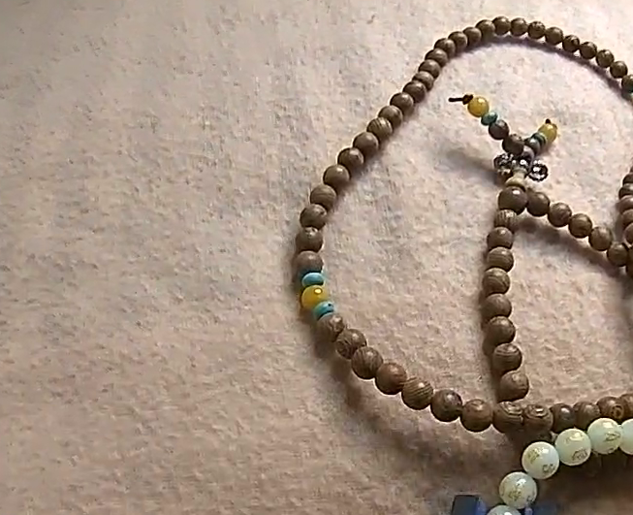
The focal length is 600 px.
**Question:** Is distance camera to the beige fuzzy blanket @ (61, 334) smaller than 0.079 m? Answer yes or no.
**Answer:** No.

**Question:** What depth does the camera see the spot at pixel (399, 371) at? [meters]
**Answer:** 0.126 m.

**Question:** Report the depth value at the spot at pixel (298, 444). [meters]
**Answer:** 0.125 m.

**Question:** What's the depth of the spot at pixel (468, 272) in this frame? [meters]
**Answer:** 0.145 m.

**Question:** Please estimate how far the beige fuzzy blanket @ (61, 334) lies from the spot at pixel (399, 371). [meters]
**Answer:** 0.085 m.

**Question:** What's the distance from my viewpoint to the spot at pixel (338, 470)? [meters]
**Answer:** 0.121 m.

